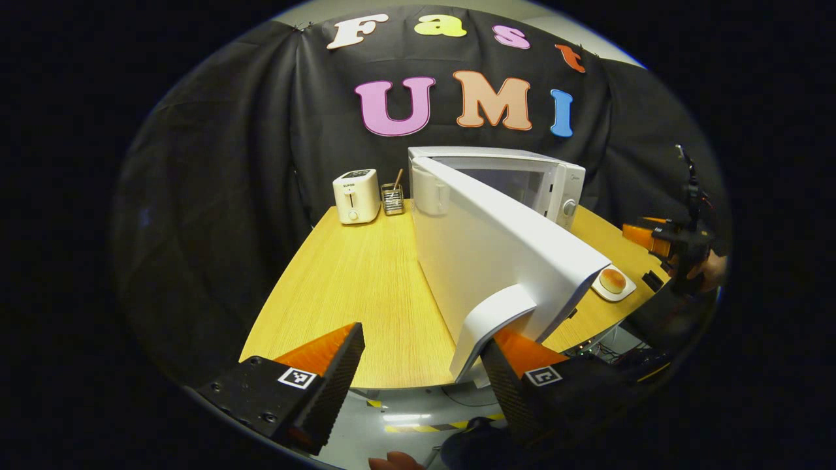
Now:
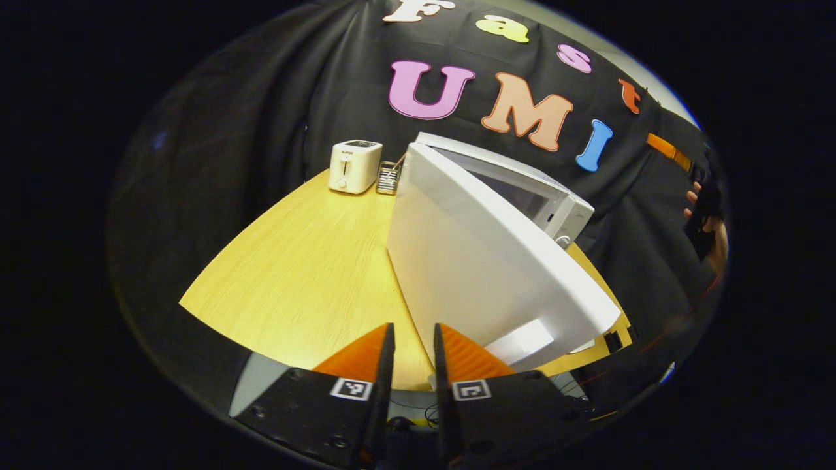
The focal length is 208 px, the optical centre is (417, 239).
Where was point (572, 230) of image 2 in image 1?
[573, 192]
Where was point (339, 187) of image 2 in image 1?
[352, 219]
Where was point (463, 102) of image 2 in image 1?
[434, 108]
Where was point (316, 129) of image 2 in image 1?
[306, 171]
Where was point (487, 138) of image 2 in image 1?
[468, 135]
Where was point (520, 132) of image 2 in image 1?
[493, 121]
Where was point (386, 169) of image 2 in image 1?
[388, 191]
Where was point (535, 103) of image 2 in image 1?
[496, 91]
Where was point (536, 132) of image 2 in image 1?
[508, 117]
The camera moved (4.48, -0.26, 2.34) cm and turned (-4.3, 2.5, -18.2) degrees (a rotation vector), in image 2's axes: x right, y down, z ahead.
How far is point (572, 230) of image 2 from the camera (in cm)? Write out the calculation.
Same point in image 1: (573, 192)
Lens distortion: too large to triangulate
Estimated depth ≈ 37.5 cm
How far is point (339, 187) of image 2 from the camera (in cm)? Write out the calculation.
Same point in image 1: (352, 219)
Lens distortion: too large to triangulate
Estimated depth ≈ 57.1 cm
